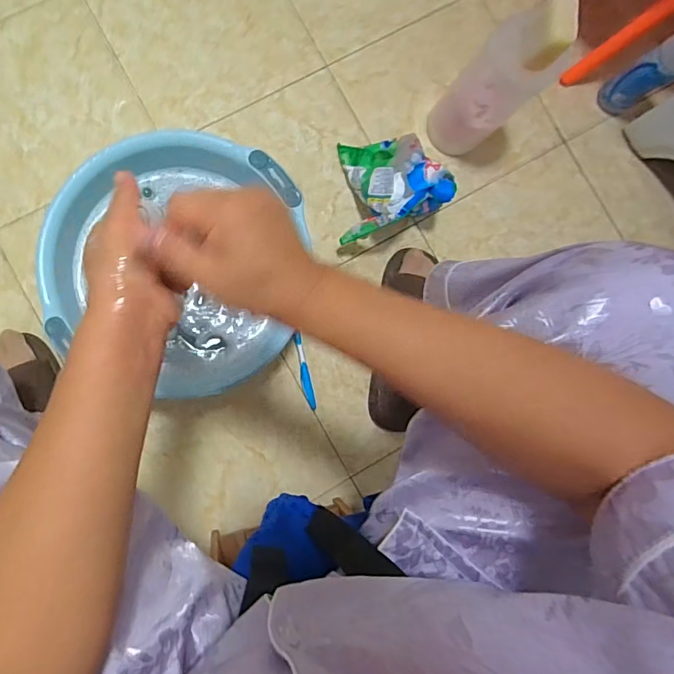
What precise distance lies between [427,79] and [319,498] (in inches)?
29.30

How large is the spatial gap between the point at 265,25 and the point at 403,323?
752mm

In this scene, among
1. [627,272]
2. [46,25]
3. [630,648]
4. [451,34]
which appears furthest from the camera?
[451,34]

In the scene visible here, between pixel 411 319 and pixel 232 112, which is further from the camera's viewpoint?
pixel 232 112

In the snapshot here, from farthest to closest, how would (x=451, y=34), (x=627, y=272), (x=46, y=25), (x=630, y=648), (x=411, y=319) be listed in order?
(x=451, y=34) > (x=46, y=25) > (x=627, y=272) > (x=411, y=319) > (x=630, y=648)

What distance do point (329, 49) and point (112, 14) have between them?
0.369 metres

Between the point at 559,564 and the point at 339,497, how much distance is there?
467 millimetres

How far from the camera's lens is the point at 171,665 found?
315 millimetres

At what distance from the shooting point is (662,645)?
0.200m

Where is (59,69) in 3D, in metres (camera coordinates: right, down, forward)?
(-0.460, -0.441, 0.707)

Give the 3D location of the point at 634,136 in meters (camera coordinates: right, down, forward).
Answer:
(0.515, -0.360, 0.949)

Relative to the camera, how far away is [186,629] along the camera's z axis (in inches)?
13.19

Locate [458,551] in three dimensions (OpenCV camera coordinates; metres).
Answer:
(0.087, 0.163, 0.380)

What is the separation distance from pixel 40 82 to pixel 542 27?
2.393 feet

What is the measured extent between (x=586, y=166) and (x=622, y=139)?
0.089 metres

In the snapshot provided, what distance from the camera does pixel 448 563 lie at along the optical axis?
1.254 ft

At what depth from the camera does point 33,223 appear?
684mm

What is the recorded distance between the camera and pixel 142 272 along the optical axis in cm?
28.6

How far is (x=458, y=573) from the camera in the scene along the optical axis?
0.378 meters

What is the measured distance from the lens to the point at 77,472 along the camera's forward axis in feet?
0.835

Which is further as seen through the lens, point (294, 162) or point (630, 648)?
point (294, 162)

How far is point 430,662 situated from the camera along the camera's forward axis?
0.774 ft

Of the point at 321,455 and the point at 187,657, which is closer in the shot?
the point at 187,657
